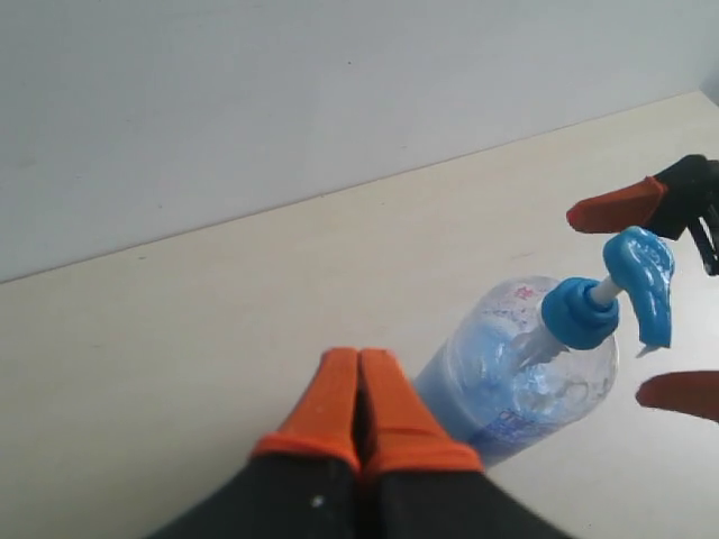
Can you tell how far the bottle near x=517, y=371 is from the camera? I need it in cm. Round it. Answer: 31 cm
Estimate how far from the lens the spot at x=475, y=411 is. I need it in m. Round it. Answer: 0.33 m
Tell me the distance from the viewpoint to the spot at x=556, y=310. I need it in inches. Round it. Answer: 11 in
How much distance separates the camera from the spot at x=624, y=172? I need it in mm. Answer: 690 mm
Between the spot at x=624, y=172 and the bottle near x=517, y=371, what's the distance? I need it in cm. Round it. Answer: 48 cm
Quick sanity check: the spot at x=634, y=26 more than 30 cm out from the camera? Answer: Yes
